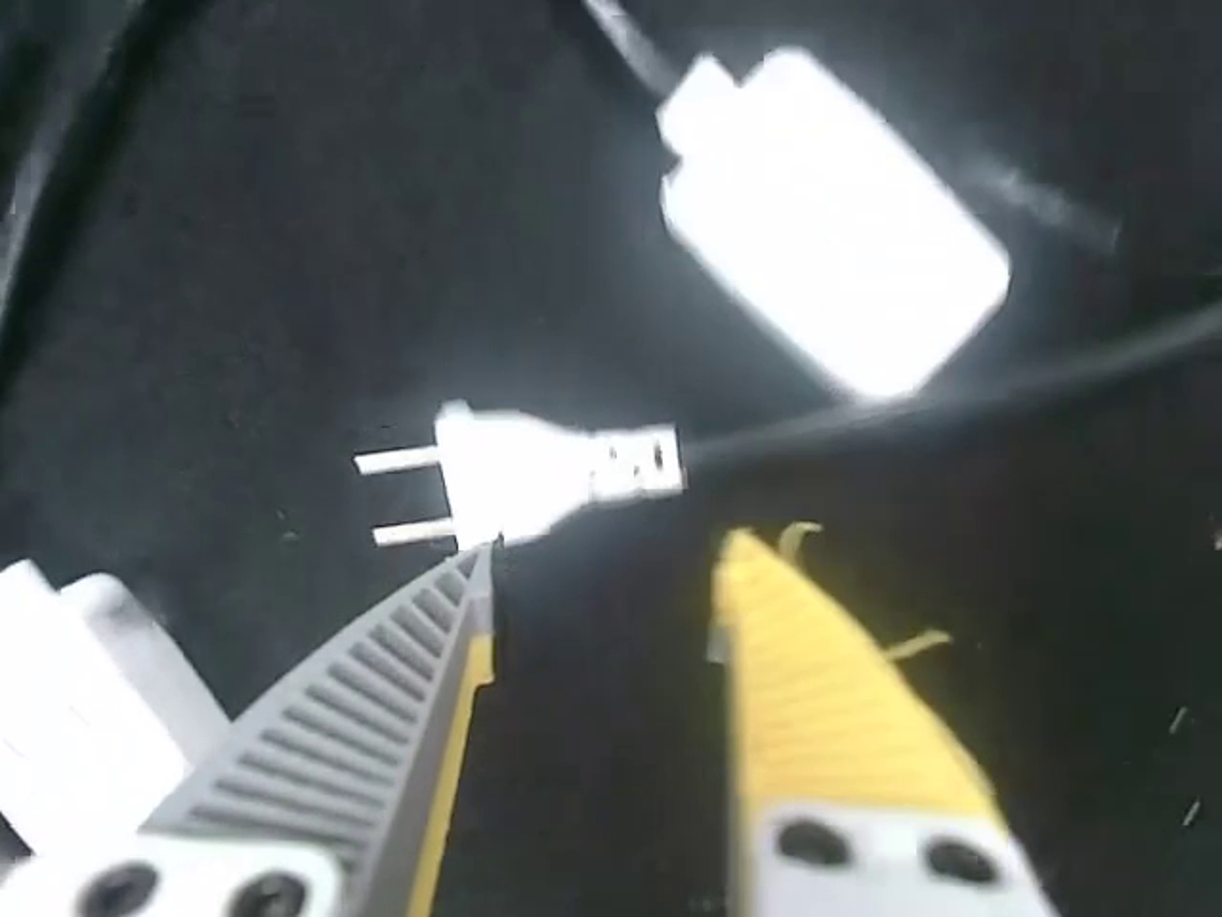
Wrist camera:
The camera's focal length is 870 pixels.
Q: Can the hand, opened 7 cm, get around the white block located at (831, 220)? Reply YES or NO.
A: YES.
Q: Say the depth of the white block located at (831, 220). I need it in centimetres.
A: 13.8 cm.
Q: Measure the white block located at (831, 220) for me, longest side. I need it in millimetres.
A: 62 mm.
